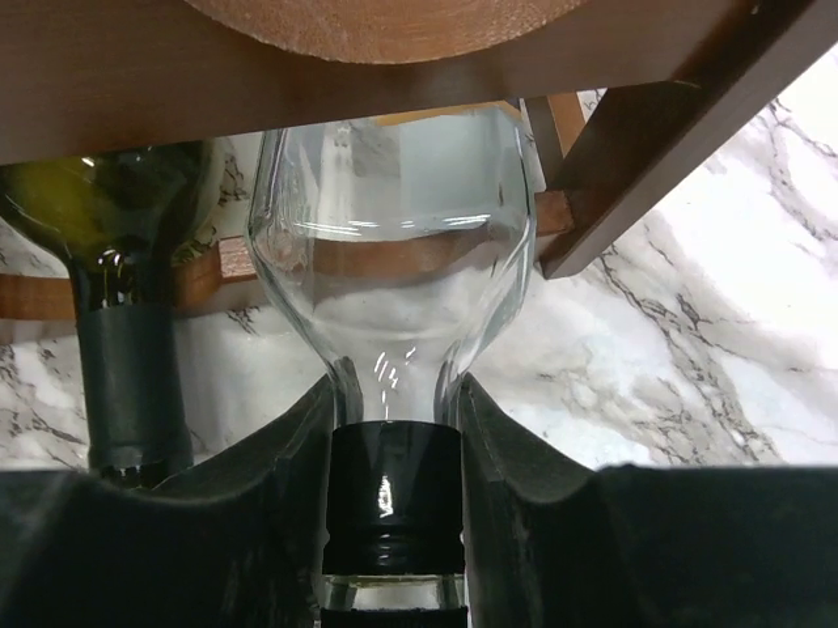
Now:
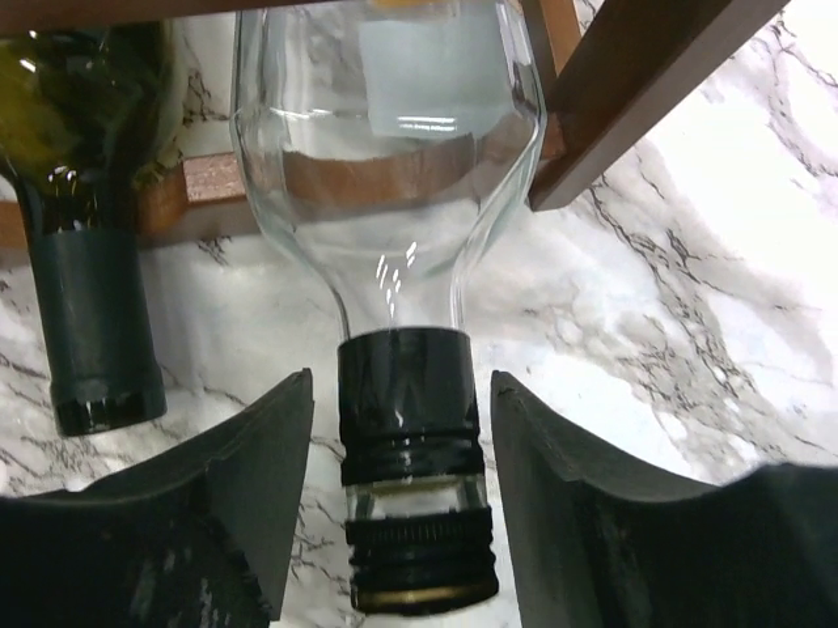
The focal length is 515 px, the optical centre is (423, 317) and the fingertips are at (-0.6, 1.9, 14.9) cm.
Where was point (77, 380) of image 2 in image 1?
[114, 446]
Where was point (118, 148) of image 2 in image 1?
[161, 231]
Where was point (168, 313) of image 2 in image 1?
[199, 379]
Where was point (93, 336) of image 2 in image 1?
[130, 405]
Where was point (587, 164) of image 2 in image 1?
[595, 237]
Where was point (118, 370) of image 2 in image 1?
[150, 437]
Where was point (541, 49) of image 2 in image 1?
[547, 133]
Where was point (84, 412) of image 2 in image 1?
[118, 477]
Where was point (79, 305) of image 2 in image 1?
[118, 376]
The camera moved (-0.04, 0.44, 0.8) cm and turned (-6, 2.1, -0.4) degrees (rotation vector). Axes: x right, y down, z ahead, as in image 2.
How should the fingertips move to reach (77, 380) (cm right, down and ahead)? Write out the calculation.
Match in image 1: (114, 446)
Lens distortion: small
Without the rotation = (114, 446) rotated by (6, -2.1, 0.4) degrees = (94, 390)
Shift in x = 94 − 77 = 17 px
Pixels from centre = 94 − 423 = -329 px
Depth = (focal length × move right − pixels from centre × move ahead) ÷ shift = (515 × (-0.04) − (-329) × 0.8) ÷ 17 = (-20.6 − (-263.2)) ÷ 17 = 242.6 ÷ 17 = 14.3 cm
Right of the camera ≈ -9.8 cm
Down from the camera ≈ 1.7 cm
Offset = (right, down, depth) − fingertips = (-9.8, 1.7, 14.3) − (-0.6, 1.9, 14.9) = (-9.2, -0.2, -0.6) cm
Between the fingers? no
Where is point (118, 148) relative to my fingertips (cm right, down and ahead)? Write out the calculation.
Match in image 1: (161, 231)
Lens distortion: small, but the parallax is too slight for a reliable depth
Depth ≈ 15.2 cm
Right of the camera = (x − centre x) × depth ÷ focal length = (118 − 423) × 15.2 ÷ 515 = -9.0 cm
Down from the camera = (y − centre y) × depth ÷ focal length = (148 − 317) × 15.2 ÷ 515 = -5.0 cm
Offset = (right, down, depth) − fingertips = (-9.0, -5.0, 15.2) − (-0.6, 1.9, 14.9) = (-8.4, -6.9, 0.3) cm
Between the fingers? no
